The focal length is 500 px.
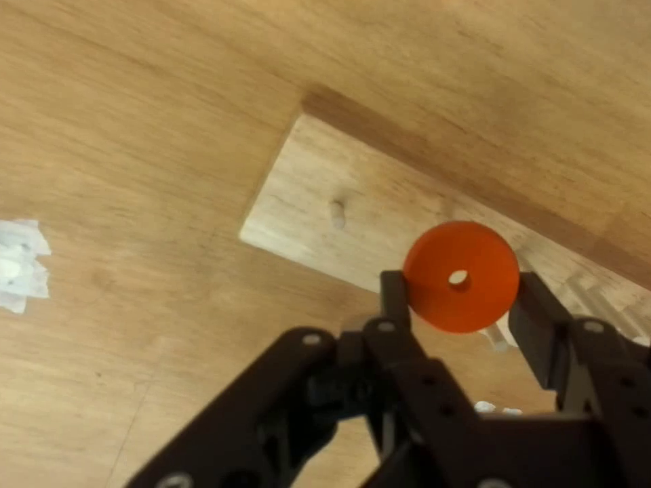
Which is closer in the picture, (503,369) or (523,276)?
(523,276)

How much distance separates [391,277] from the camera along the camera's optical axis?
15.7 cm

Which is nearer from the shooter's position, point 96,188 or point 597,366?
point 597,366

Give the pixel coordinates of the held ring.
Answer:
(462,307)

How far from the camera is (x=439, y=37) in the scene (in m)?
0.168

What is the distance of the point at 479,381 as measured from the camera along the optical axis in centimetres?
25.8

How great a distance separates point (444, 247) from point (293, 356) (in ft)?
0.215

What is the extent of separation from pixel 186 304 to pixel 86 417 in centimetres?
8.0

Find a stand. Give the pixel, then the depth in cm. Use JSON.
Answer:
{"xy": [301, 193], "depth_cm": 18.9}

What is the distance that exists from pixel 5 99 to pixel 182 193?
0.196 feet

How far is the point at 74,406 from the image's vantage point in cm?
23.6

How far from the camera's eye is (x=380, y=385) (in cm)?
10.8

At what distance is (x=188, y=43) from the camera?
163 millimetres

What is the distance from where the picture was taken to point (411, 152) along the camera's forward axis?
189 mm

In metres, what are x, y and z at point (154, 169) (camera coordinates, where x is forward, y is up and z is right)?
(0.184, 0.027, -0.061)

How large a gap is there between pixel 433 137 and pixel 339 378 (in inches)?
4.24

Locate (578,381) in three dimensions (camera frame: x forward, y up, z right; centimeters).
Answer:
(10.3, -3.0, 5.5)

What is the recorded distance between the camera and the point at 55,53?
162mm

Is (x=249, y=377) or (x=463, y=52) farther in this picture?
(x=463, y=52)
